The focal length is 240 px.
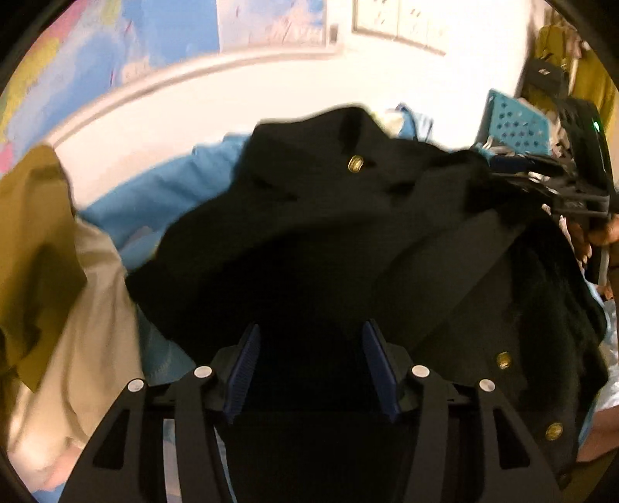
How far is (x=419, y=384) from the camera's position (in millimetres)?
66

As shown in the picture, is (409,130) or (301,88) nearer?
(301,88)

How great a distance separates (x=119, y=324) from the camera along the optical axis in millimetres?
117

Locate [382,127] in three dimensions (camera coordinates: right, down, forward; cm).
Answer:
(8.9, -17.1, 24.9)

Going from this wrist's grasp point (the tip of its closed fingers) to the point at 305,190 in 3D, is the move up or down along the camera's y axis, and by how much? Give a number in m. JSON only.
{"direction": "up", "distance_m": 0.099}

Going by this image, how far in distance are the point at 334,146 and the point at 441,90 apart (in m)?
0.392

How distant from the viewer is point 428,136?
1.300 feet

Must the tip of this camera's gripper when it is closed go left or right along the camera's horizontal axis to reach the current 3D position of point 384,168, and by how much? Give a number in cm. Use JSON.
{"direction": "right", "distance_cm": 7.4}

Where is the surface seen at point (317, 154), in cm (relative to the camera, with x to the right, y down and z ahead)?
(0.7, -10.8, 21.2)

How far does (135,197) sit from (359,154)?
0.809ft

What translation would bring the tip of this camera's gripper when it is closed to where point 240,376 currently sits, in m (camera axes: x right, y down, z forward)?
(-0.026, 0.007, -0.049)

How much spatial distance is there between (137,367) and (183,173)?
203 millimetres

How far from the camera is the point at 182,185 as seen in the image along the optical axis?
22.8 centimetres

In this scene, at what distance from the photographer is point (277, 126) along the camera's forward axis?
0.225 meters

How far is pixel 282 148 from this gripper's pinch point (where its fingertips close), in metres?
0.170

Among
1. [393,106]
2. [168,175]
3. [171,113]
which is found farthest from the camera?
[393,106]

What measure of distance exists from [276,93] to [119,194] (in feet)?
0.715

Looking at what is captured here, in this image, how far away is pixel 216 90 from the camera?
19.0cm

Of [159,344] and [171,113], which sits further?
[171,113]

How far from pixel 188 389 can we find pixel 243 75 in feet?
0.932

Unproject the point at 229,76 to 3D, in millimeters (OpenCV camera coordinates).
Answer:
(-87, -205, 185)

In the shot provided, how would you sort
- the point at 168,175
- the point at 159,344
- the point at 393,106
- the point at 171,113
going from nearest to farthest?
the point at 159,344 → the point at 171,113 → the point at 168,175 → the point at 393,106

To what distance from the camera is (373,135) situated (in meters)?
0.235

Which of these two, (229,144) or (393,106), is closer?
(229,144)

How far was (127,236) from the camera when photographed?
213 millimetres

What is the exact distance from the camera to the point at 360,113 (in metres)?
0.242

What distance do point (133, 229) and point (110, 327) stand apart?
0.153 m
